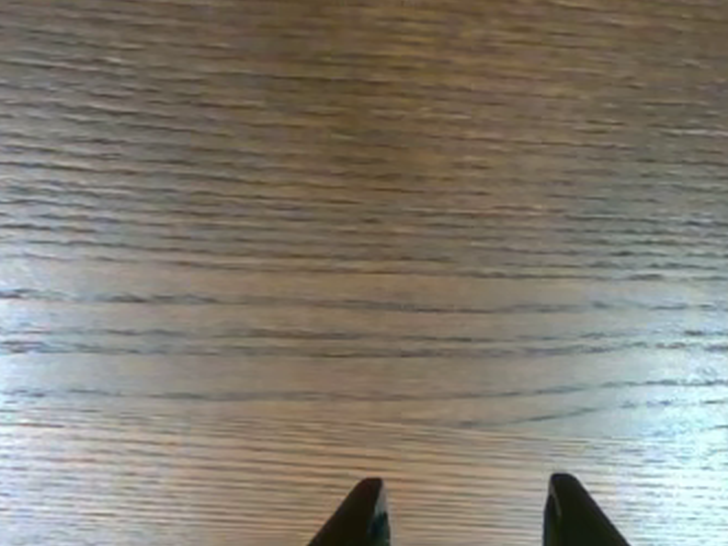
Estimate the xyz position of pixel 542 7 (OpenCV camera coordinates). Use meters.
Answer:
(0.026, -0.038, 0.100)

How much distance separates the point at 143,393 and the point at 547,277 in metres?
0.08

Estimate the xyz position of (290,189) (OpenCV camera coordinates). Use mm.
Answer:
(-11, -13, 117)

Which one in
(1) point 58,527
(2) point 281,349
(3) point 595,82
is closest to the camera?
(3) point 595,82

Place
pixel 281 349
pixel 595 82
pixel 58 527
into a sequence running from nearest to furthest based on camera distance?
pixel 595 82 < pixel 281 349 < pixel 58 527

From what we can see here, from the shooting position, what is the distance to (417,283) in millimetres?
124

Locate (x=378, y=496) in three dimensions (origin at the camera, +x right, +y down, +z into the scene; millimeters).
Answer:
(2, 27, 87)

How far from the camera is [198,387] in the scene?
5.41 inches

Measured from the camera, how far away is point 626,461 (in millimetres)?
141

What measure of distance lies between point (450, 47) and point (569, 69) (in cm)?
1.8

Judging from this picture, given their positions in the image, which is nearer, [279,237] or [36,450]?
[279,237]

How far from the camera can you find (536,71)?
0.342 ft

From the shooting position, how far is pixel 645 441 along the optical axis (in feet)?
0.45

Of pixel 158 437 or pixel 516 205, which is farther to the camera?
pixel 158 437

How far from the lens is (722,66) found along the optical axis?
101 millimetres

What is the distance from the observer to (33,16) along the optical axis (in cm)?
10.7

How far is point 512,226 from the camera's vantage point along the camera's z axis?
0.12 m

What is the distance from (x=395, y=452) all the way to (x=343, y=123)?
0.07m

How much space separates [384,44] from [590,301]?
5.7 centimetres

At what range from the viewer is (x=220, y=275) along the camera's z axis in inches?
4.93

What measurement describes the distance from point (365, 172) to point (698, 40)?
55mm

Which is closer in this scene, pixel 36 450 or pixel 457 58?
pixel 457 58
